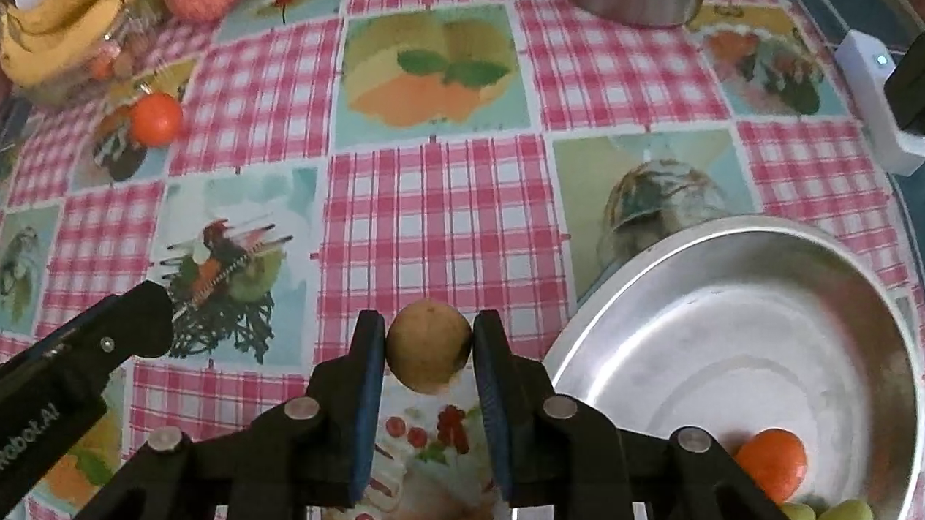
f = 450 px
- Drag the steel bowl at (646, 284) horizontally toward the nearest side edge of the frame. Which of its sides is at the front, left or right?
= right
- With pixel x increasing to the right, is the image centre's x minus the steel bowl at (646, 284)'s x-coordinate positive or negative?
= negative
